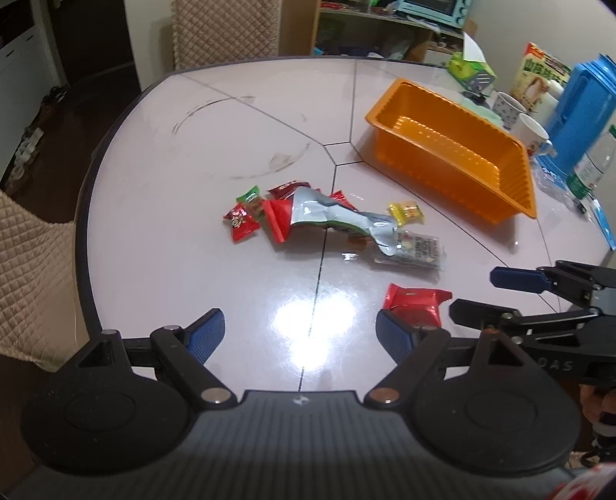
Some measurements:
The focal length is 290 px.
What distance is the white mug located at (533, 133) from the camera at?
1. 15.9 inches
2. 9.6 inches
1

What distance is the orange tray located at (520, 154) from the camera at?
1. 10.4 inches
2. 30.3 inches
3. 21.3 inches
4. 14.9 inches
4

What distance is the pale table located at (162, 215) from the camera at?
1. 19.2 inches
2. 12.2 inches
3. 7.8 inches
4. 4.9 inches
2

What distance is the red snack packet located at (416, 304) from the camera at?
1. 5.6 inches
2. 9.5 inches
2

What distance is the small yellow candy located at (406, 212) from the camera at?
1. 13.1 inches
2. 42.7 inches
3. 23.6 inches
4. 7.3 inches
1

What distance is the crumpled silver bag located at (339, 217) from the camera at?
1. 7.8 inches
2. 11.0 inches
2

